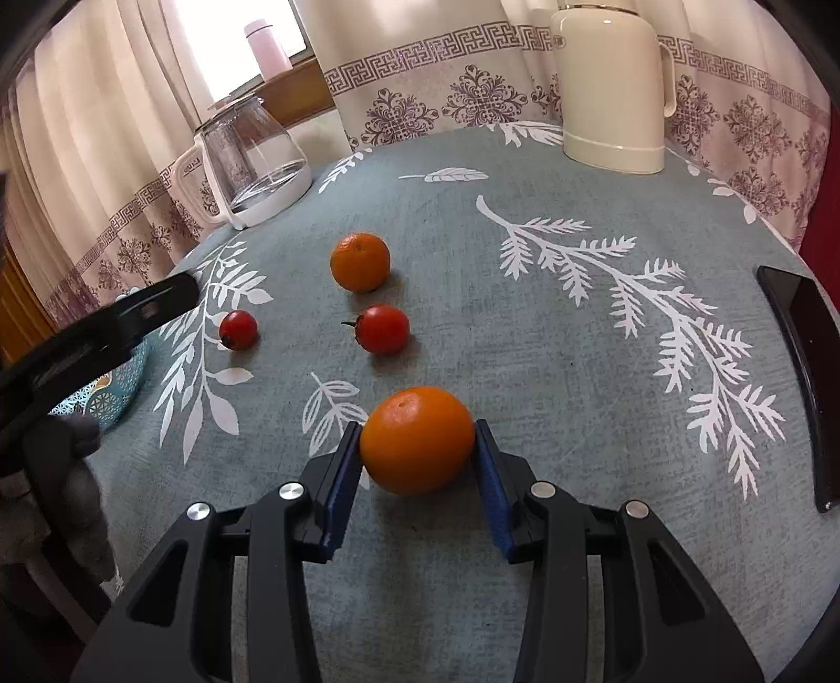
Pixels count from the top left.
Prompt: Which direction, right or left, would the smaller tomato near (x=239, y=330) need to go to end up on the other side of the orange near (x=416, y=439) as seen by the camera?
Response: right

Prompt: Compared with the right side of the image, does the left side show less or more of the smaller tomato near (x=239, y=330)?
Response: more

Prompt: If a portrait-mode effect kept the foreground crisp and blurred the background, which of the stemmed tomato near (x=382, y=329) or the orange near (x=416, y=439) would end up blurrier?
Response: the stemmed tomato

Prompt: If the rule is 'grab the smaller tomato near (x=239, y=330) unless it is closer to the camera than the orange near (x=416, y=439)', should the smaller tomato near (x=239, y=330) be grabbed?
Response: yes

